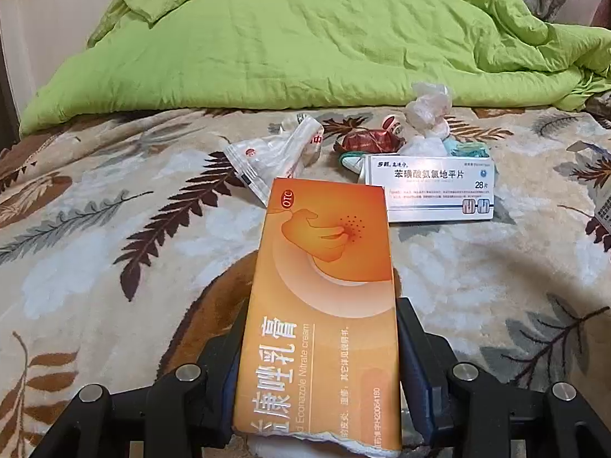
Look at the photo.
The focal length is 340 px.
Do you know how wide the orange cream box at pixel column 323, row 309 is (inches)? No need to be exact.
about 2 in
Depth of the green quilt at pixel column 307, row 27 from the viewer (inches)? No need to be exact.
about 22 in
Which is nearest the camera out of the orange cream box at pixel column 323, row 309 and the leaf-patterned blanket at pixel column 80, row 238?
the orange cream box
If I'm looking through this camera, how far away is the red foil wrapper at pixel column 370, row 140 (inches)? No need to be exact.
about 13 in
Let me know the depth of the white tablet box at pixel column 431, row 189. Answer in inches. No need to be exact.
about 10 in
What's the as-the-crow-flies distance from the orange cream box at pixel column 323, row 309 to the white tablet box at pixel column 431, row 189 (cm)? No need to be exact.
about 18 cm
